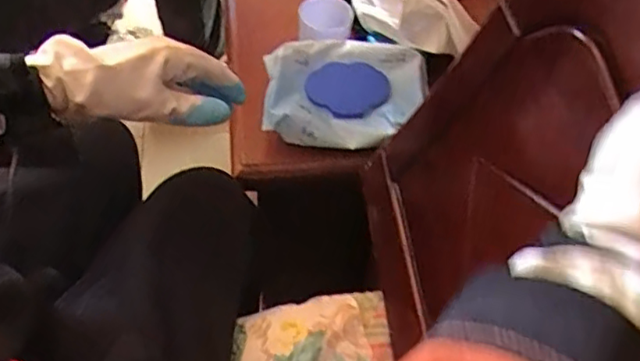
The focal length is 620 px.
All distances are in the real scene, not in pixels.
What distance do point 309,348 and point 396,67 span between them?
1.091ft

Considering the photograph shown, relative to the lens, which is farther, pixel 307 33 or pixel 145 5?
pixel 145 5

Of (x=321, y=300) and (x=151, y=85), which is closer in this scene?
(x=151, y=85)

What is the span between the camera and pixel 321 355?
542mm

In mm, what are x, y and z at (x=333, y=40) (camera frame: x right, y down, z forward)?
(16, -159, 703)

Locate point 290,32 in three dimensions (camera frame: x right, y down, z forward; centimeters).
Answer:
(-4.8, -24.0, 100.3)

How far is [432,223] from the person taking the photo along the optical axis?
69.8cm

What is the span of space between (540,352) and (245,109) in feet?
1.706

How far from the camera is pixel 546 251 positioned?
10.74 inches

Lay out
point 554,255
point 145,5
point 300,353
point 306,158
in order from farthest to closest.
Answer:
point 145,5 → point 306,158 → point 300,353 → point 554,255

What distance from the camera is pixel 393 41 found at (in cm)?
72.0

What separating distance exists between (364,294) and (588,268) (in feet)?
1.183

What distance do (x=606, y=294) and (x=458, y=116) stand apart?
0.360 meters

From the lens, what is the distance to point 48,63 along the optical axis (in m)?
0.479

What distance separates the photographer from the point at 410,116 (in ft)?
2.167

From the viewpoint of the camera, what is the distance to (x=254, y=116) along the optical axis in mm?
697

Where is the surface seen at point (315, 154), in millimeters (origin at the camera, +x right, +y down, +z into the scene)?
(-5, -30, 706)

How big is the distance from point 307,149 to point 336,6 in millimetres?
186

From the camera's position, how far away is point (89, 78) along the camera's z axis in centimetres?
48.0

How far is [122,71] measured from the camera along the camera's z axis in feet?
1.618

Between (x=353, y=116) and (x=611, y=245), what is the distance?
0.467 meters

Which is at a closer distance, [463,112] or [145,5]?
[463,112]

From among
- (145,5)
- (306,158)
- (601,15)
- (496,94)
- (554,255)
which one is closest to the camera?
(554,255)
